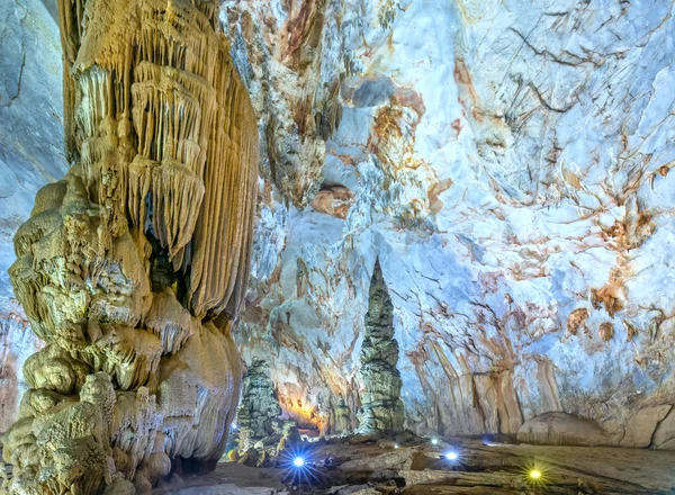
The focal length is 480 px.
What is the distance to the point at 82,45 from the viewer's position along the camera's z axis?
5.10m

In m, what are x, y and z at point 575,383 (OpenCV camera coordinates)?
(4.71, 2.68, 9.48)

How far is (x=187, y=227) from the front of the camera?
17.4 feet

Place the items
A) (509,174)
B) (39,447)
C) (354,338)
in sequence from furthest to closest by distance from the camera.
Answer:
1. (354,338)
2. (509,174)
3. (39,447)

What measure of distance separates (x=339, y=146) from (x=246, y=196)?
4787mm

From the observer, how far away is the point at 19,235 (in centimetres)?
464

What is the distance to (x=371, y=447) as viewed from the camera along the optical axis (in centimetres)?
854

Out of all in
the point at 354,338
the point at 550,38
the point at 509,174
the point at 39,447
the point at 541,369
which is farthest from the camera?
the point at 354,338

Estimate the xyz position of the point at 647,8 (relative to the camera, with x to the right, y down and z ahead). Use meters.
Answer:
(3.82, -2.95, 5.91)

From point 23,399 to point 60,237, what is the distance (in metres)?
1.43

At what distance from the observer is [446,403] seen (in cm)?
1238

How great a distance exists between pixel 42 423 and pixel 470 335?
30.5 feet

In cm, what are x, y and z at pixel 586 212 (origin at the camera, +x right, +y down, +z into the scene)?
(410, -58, 788)

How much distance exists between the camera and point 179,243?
528cm

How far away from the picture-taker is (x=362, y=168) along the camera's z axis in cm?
1105

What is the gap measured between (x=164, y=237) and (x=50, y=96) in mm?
4022

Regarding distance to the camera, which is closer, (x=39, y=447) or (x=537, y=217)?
(x=39, y=447)

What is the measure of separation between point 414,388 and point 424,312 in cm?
253

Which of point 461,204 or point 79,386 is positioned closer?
point 79,386

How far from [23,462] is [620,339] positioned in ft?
29.1

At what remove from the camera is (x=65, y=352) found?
432 centimetres

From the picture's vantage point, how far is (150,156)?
5.11 m

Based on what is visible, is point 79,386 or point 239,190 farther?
point 239,190
